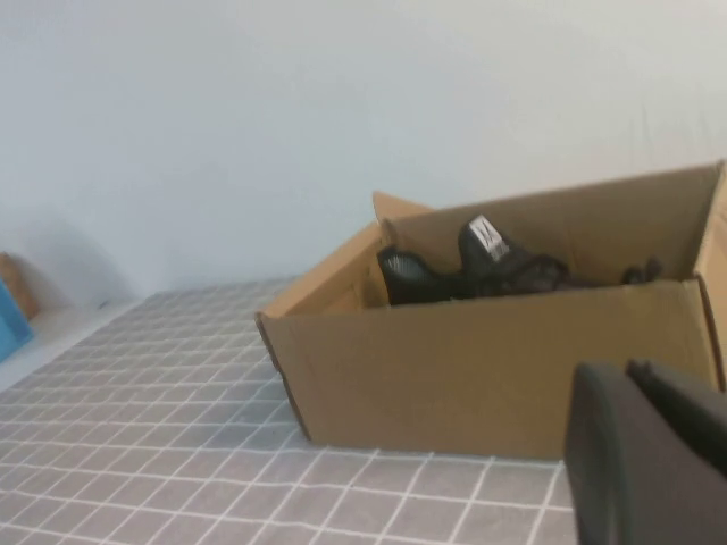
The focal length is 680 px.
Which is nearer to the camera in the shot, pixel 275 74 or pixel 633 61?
pixel 633 61

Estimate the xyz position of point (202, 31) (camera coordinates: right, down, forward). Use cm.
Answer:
(-19.1, -31.7, 87.3)

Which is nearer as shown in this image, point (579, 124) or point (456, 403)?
point (456, 403)

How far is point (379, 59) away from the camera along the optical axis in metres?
0.767

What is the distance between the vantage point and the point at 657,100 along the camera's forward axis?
0.656 metres

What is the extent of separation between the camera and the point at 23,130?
1136mm

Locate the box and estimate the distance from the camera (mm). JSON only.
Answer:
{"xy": [489, 362], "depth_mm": 452}

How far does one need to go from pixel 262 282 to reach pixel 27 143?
47.0 centimetres

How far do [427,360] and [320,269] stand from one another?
0.522ft

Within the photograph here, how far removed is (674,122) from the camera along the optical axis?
0.658m

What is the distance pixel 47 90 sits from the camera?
1.065 metres

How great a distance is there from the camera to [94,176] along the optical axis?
110.8cm

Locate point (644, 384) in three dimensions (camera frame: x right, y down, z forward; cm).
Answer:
(4.4, 1.6, 10.4)

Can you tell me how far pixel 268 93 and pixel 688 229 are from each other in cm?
53.3

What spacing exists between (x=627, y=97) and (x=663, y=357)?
36.4 cm

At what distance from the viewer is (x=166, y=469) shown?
0.616 m

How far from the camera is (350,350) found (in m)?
0.507

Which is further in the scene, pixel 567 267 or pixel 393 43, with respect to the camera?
pixel 393 43
